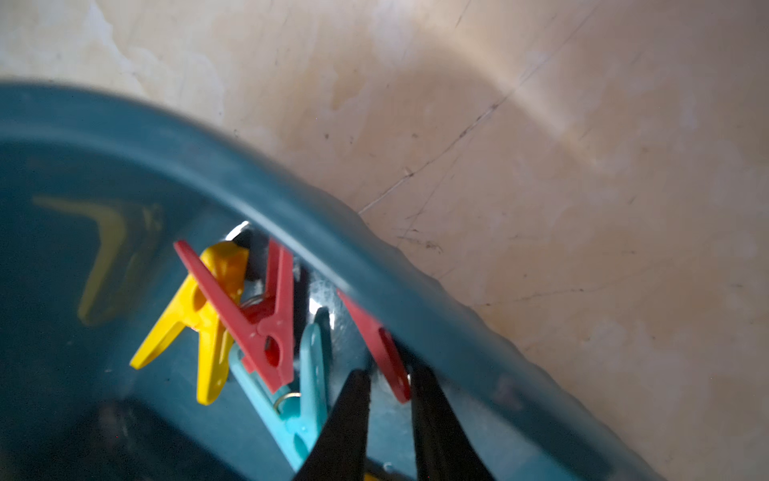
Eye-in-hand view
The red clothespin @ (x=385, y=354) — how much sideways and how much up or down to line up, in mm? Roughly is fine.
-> left 1 mm and up 17 mm
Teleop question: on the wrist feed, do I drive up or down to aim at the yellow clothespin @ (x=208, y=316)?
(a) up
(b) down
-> a
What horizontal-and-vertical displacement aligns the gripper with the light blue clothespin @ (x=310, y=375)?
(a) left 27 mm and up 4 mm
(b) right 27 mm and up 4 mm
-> a
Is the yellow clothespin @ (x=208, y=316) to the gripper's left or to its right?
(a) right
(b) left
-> b
